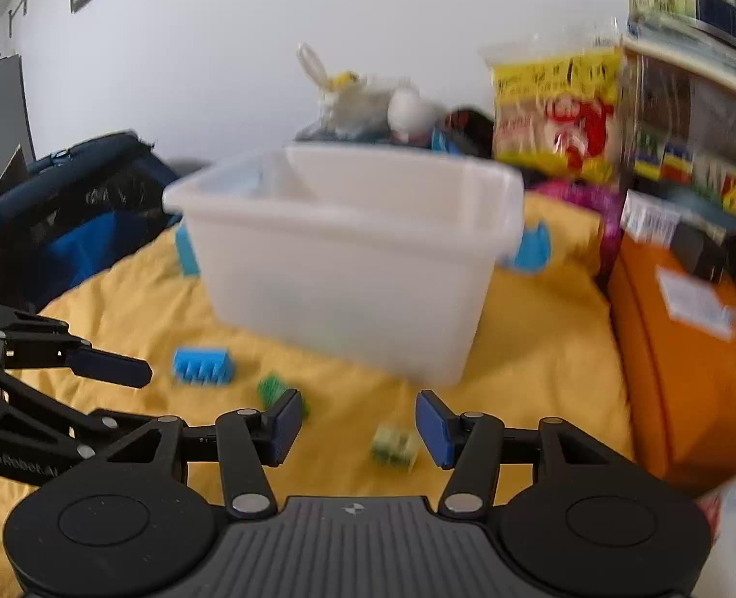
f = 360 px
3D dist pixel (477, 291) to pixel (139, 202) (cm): 111.2
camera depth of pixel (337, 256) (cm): 23.1
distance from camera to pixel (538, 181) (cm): 48.9
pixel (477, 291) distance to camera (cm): 21.6
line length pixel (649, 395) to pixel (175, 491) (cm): 31.3
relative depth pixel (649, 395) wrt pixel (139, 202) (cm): -72.6
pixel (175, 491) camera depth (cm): 5.1
